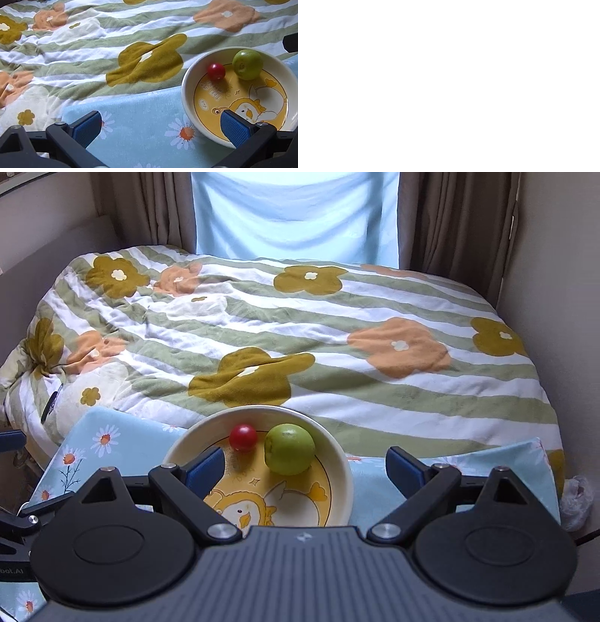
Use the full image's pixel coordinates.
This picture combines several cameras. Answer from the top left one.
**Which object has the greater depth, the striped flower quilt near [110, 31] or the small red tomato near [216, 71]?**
The striped flower quilt is farther.

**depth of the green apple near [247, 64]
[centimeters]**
31.1 cm from the camera.

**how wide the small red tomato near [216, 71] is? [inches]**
Roughly 1.2 in.

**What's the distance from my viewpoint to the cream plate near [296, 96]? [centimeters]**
The cream plate near [296, 96] sits about 26.9 cm away.

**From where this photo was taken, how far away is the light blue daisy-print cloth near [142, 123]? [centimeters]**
It's about 31.3 cm away.

